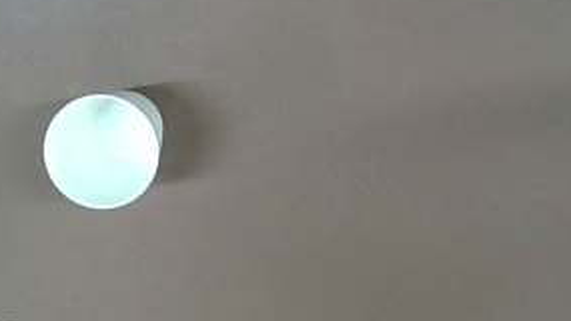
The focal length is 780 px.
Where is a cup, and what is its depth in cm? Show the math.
Position in the image: (101, 151)
Edges: (45, 149), (161, 149)
Size in the image = 161 - 45 = 116 px
Real size ≈ 7.7 cm
Distance = focal length × real size / size in the image = 780 × 7.7 / 116 = 51.8 cm
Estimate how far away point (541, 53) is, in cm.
59.1
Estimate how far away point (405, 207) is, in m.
0.606
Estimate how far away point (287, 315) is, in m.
0.617
